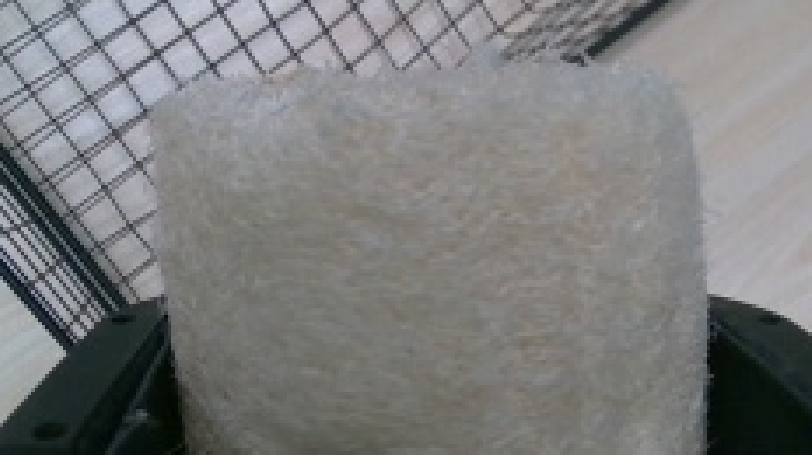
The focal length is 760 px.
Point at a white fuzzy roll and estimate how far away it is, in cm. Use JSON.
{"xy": [432, 257], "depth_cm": 6.7}
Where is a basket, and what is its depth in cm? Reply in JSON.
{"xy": [5, 8], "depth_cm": 23.2}
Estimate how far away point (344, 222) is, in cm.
6.7
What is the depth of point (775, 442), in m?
0.077
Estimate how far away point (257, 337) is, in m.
0.073
